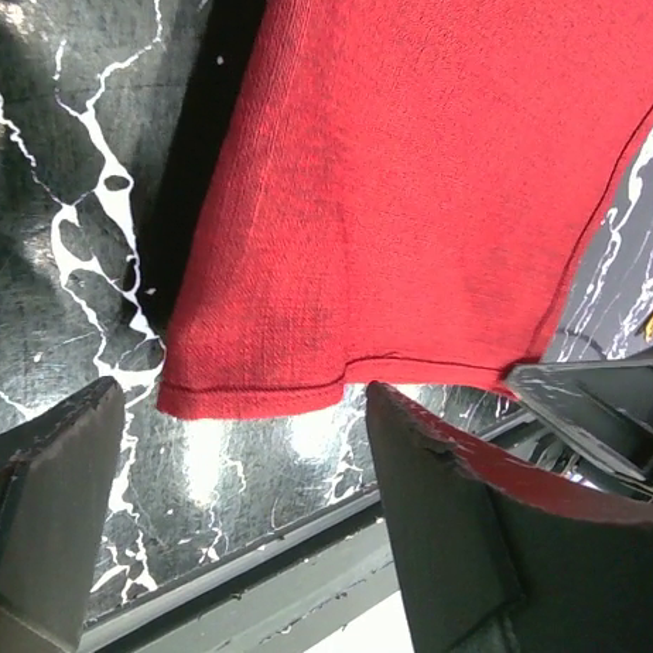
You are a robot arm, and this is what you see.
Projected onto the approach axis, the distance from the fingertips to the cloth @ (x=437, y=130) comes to 100 mm.
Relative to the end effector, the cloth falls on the right.
